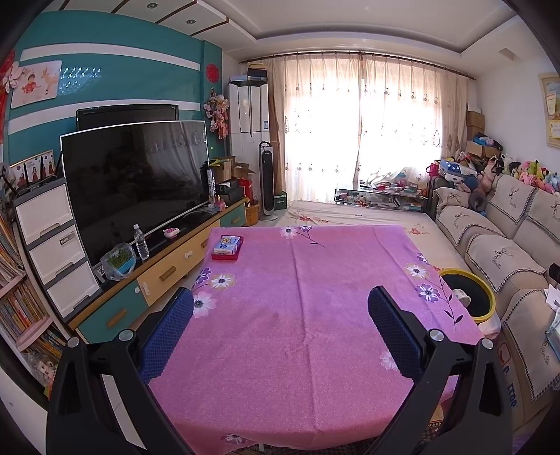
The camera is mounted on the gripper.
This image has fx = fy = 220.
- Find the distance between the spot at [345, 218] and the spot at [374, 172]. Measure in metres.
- Approx. 1.1 m
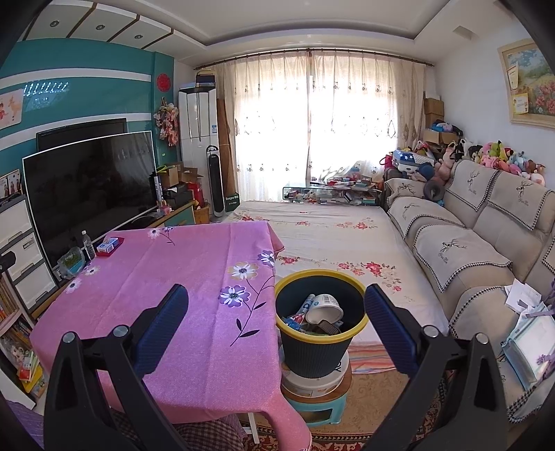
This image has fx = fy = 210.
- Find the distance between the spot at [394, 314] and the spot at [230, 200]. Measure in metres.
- Approx. 2.9 m
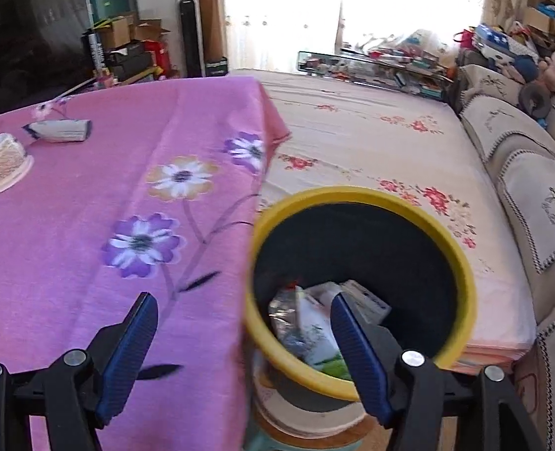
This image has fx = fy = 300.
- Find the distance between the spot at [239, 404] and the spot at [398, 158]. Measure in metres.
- Approx. 1.4 m
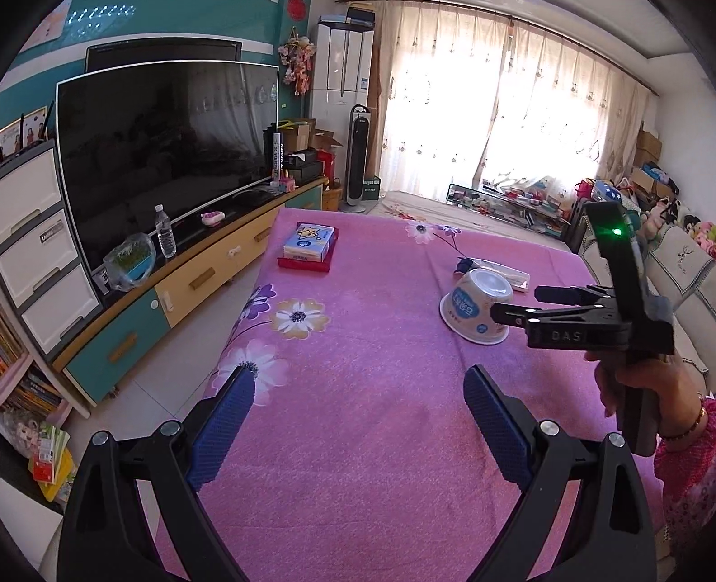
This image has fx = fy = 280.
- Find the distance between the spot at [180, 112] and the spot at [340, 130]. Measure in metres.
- Approx. 1.5 m
